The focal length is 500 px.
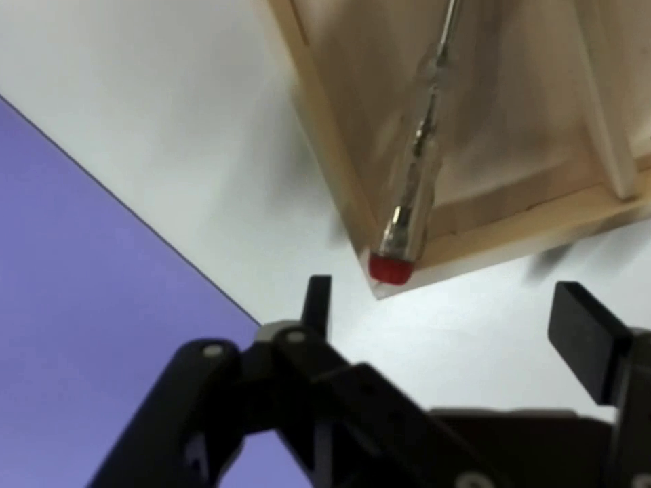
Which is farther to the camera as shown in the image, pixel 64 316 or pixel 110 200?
pixel 64 316

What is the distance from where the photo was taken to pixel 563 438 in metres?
0.088

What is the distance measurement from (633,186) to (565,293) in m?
0.042

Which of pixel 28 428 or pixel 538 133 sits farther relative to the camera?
pixel 28 428

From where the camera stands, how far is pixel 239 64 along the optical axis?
18.5 centimetres

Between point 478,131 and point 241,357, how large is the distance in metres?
0.113

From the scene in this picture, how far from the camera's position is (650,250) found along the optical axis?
179mm

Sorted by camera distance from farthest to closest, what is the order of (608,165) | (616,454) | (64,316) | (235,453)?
(64,316) > (608,165) > (235,453) > (616,454)

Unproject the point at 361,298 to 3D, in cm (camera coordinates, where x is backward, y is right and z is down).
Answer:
(-20.6, 1.5, 2.3)

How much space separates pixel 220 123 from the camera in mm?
193

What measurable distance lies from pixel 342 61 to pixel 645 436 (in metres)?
0.143

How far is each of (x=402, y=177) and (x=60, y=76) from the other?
5.42 inches

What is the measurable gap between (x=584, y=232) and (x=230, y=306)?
0.142 metres

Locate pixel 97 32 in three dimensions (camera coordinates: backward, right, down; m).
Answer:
(-0.191, -0.085, -0.079)

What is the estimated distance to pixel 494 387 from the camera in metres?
0.207

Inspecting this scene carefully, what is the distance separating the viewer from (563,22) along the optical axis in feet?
0.515

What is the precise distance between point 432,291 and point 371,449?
0.124 meters

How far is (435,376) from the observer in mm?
210

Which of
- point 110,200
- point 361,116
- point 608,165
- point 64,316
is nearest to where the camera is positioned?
point 608,165

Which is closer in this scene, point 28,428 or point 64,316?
point 64,316

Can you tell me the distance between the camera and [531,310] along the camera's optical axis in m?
0.195

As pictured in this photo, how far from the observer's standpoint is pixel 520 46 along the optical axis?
163 mm

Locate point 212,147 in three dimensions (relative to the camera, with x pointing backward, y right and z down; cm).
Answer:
(-19.7, -4.4, -3.8)
